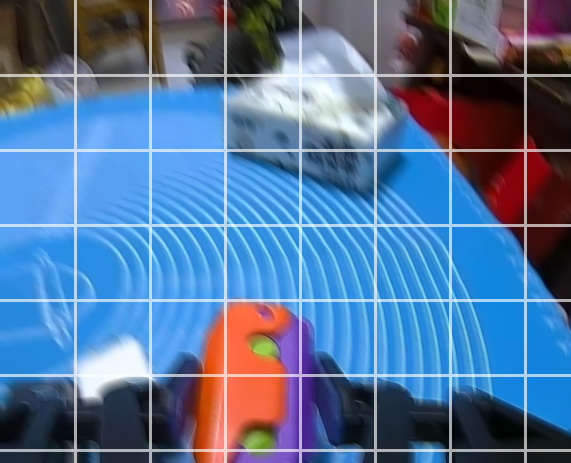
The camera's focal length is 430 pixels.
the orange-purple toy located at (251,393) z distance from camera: 11.6cm
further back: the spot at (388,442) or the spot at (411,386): the spot at (411,386)
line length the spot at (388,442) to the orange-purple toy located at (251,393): 5.4cm
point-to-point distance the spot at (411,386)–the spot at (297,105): 22.4cm
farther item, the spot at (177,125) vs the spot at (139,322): the spot at (177,125)
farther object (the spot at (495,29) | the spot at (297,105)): the spot at (495,29)
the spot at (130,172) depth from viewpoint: 35.1cm
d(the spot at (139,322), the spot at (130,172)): 16.9cm
